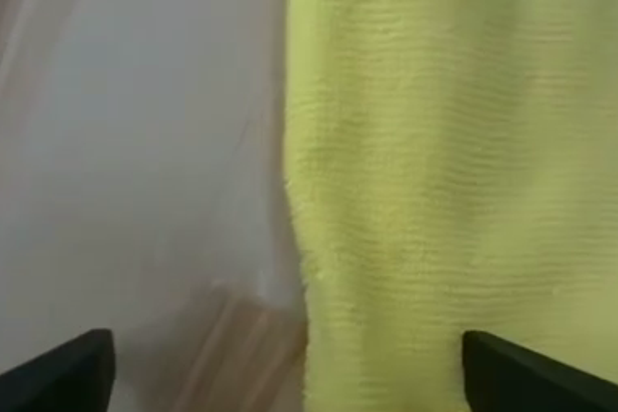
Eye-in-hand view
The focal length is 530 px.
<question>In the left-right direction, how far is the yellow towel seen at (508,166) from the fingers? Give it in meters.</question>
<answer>0.051 right</answer>
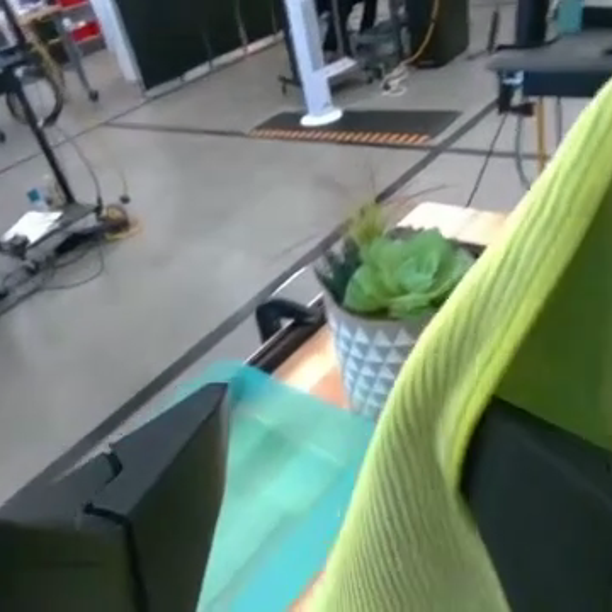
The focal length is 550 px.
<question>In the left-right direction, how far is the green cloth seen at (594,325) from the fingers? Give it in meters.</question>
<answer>0.039 right</answer>
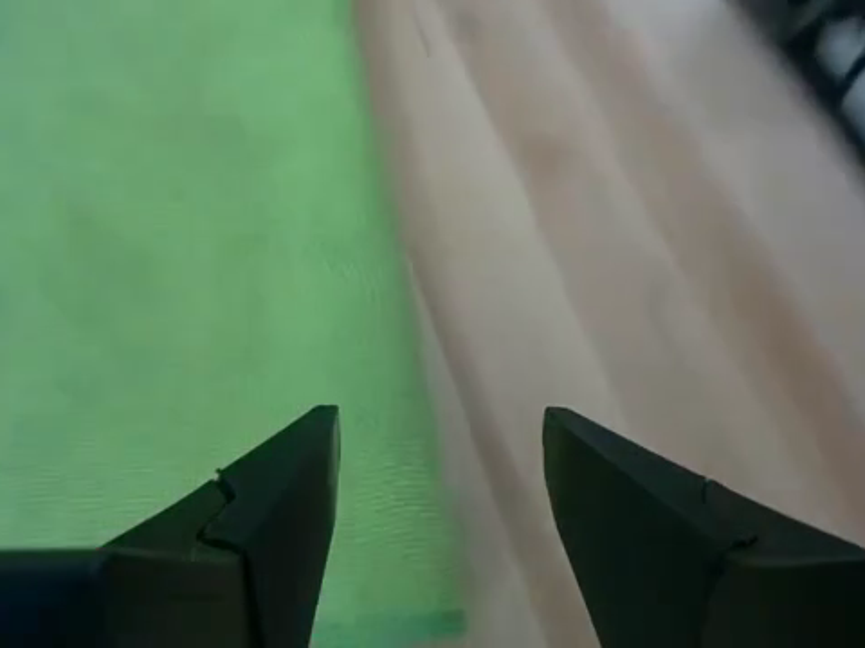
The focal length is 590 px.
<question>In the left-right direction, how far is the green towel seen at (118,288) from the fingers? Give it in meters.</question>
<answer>0.085 left</answer>
